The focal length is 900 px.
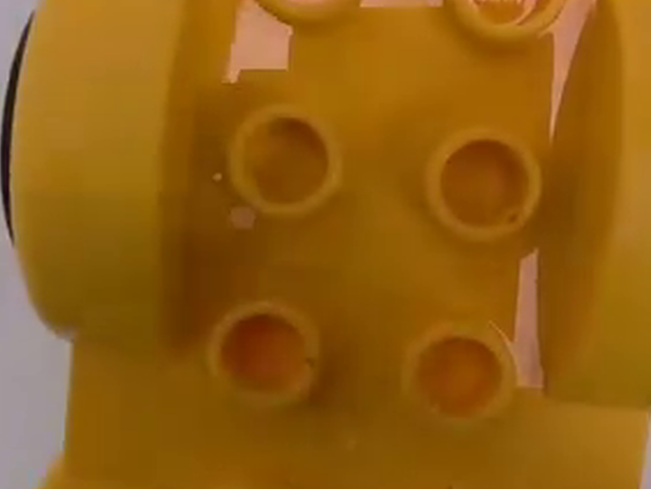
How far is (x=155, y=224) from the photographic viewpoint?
0.216ft

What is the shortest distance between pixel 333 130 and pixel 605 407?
3.3 cm

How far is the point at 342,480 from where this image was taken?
7.6cm

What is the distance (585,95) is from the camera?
7.0 cm

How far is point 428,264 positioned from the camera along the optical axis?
2.92 inches

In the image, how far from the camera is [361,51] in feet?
0.24

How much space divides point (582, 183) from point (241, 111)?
0.03 metres

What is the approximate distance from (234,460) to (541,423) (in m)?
0.03

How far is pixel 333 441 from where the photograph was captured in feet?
0.25

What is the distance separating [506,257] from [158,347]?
2.9cm

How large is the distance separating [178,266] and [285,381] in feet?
0.04

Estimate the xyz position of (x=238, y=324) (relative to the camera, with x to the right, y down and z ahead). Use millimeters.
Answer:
(-7, 6, 73)

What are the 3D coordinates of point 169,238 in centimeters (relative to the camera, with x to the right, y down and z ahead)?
(-1.2, 0.0, 6.9)

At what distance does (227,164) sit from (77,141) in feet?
0.04

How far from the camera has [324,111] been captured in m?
0.07

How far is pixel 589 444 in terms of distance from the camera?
0.251ft

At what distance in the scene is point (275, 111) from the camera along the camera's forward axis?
7.0cm

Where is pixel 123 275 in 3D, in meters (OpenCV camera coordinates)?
(-0.015, 0.002, 0.068)
